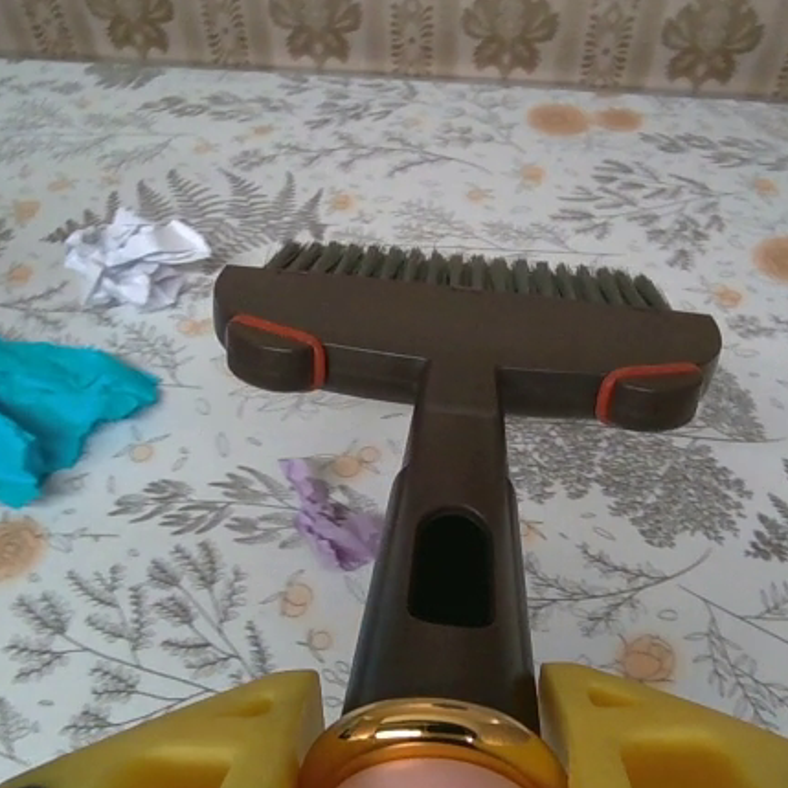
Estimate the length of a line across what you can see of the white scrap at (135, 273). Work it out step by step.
Actual size ≈ 4.4 cm
Edge pixels: (134, 306), (139, 216)
Apparent size = √((139 - 134)² + (306 - 216)²) = 90 px
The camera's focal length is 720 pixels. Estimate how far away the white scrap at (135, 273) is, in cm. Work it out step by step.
Distance = focal length × actual size / apparent size = 720 × 4.4 / 90 = 35.2 cm
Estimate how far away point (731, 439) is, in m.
0.314
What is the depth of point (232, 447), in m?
0.311
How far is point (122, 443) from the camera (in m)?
0.313
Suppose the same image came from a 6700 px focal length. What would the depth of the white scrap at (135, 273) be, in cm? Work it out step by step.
Distance = focal length × actual size / apparent size = 6700 × 4.4 / 90 = 327.6 cm
